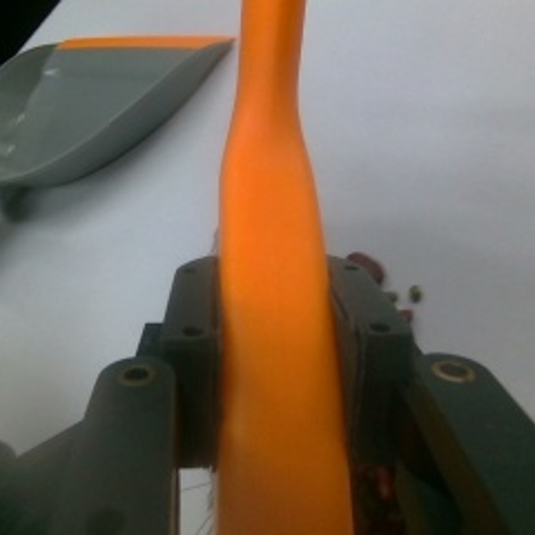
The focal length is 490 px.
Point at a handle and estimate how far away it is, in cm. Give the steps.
Pixel: (270, 224)
Edges: (219, 267), (326, 267)
Apparent size = 326 − 219 = 107 px
Real size ≈ 2.0 cm
Depth = focal length × real size / apparent size = 490 × 2.0 / 107 = 9.2 cm
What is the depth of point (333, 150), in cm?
21.4
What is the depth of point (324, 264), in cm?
9.0
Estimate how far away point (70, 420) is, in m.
0.207
